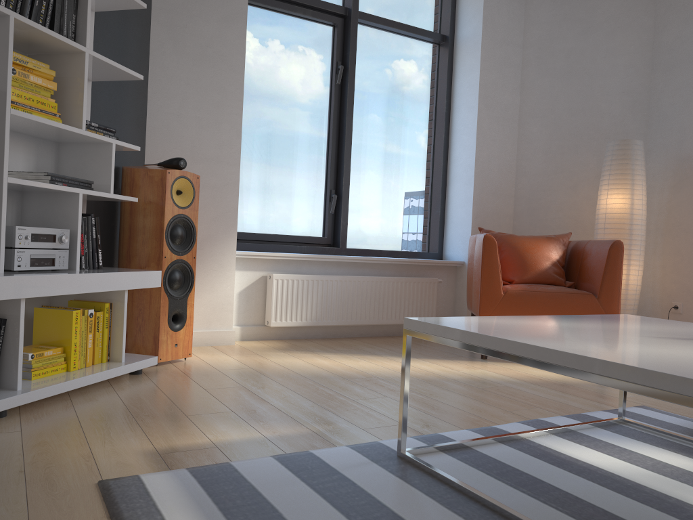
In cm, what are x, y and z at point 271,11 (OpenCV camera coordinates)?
(-55, -182, 438)

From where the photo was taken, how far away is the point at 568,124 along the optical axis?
193 inches

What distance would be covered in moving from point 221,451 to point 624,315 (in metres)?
1.60

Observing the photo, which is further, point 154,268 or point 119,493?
point 154,268

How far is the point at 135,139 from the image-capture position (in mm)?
3447

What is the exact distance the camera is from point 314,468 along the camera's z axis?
68.1 inches

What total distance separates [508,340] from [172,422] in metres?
1.27

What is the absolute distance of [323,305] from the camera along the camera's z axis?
4.21m

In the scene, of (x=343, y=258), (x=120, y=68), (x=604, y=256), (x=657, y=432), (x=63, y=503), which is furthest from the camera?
(x=343, y=258)

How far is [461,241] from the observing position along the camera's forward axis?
16.1 feet

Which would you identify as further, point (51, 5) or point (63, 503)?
point (51, 5)

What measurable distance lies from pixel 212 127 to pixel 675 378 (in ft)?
10.4

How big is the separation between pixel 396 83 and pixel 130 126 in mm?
2357

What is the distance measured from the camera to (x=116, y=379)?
2751 millimetres

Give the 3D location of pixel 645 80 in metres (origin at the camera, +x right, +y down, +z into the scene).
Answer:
(2.37, -1.42, 4.76)

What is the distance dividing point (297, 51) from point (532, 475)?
11.9ft

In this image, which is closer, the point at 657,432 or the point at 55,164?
the point at 657,432

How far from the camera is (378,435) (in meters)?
2.11

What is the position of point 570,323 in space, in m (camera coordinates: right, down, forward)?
(0.72, 0.20, 1.94)

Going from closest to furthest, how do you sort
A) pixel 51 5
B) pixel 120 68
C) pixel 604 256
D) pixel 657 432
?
pixel 657 432
pixel 51 5
pixel 120 68
pixel 604 256

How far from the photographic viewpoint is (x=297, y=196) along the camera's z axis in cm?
455

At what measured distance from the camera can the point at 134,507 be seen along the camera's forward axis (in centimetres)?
142

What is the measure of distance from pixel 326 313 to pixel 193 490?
2.72 metres
